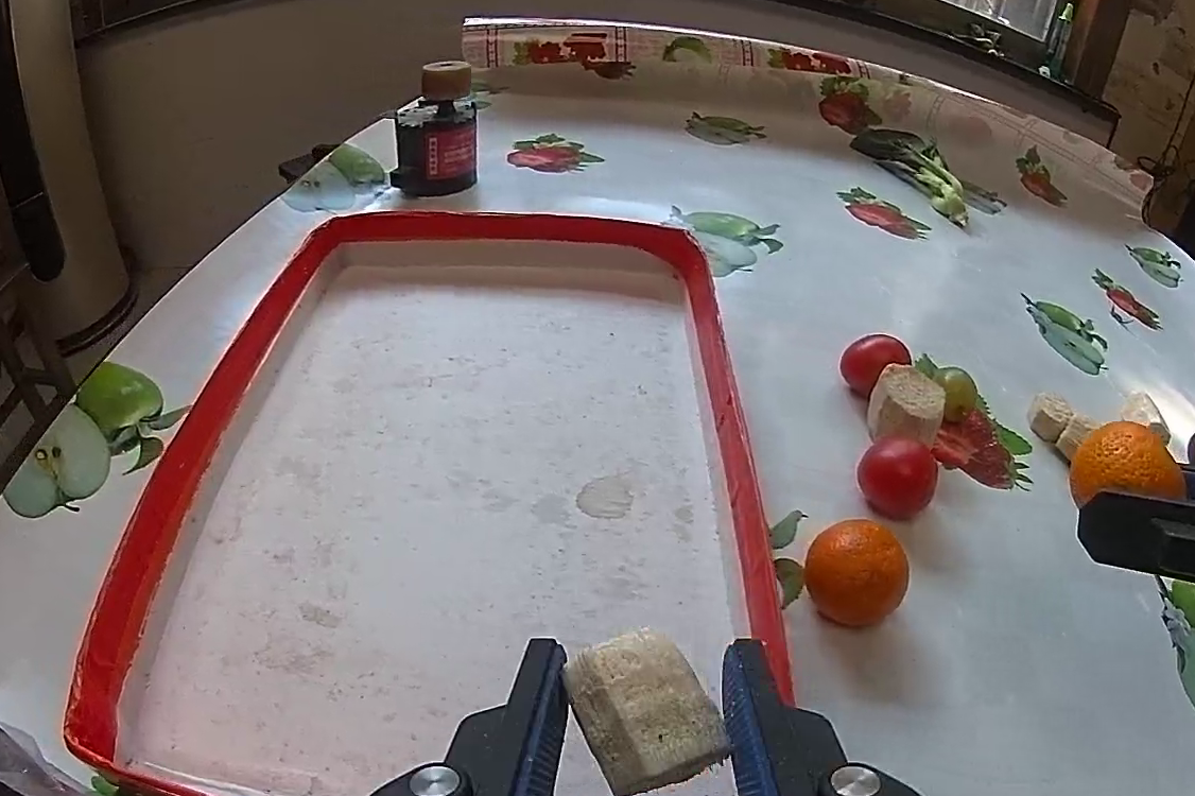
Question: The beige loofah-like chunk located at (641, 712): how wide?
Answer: 2.3 cm

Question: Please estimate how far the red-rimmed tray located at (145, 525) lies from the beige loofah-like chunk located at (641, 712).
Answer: 18.1 cm

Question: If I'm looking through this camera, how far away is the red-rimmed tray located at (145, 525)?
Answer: 17.3 cm

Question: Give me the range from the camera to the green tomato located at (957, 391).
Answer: 28.9 cm

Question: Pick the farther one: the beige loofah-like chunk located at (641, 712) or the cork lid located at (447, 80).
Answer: the cork lid

